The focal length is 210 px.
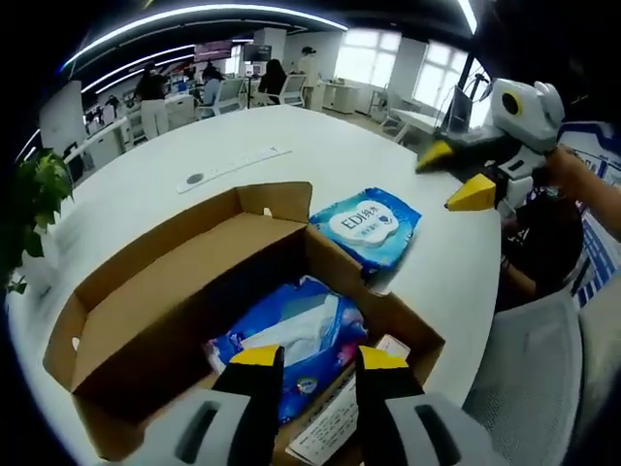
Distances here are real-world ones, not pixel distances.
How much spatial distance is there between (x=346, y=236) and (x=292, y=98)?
2996 mm

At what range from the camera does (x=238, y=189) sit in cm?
26.2

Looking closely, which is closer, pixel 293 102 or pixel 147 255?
pixel 147 255

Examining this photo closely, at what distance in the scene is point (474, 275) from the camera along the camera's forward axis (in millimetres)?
293

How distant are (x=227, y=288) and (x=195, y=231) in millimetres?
148

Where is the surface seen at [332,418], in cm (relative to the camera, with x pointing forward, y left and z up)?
(10.2, -0.8, -11.0)

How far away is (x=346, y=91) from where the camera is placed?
10.615 ft

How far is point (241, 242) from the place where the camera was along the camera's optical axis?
17.5 cm

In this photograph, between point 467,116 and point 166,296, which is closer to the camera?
point 166,296

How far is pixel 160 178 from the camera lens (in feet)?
1.15

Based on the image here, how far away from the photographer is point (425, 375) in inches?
4.28

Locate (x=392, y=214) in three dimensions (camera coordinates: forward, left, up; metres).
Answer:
(0.291, -0.108, 0.058)

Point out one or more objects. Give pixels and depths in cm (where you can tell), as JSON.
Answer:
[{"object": "grey chair", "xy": [529, 380]}, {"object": "thin white strip", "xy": [233, 167], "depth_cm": 39.4}, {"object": "white printed card", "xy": [335, 422], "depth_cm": 10.0}, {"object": "potted plant", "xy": [34, 199]}, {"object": "blue soft pack", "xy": [301, 335], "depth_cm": 14.4}, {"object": "open cardboard shoe box", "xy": [146, 311]}]

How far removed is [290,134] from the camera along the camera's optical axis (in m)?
0.56

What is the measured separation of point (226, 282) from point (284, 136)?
55.1 cm

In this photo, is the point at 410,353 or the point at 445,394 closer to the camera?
the point at 410,353

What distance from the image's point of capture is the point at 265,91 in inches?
83.08

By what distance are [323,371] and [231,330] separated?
0.256ft
